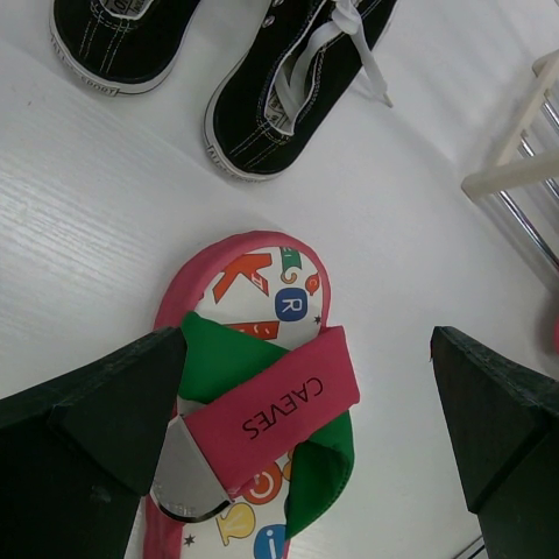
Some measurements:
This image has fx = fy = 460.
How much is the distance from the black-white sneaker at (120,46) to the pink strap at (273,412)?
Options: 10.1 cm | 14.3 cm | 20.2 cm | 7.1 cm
20.2 cm
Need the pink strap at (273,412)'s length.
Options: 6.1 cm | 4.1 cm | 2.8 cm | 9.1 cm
9.1 cm
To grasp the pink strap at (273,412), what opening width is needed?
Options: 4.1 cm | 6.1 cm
4.1 cm
